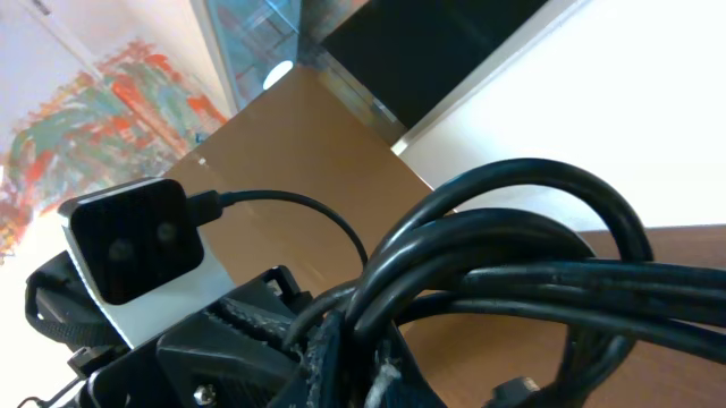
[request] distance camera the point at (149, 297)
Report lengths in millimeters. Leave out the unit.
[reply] 154
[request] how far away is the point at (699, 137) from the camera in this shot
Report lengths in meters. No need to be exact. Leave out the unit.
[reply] 0.45
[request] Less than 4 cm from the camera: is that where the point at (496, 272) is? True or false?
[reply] False.
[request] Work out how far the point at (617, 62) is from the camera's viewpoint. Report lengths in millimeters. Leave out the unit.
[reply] 450
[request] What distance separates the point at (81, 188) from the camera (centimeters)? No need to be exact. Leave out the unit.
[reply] 236
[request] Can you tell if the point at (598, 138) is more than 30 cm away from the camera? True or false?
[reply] True.
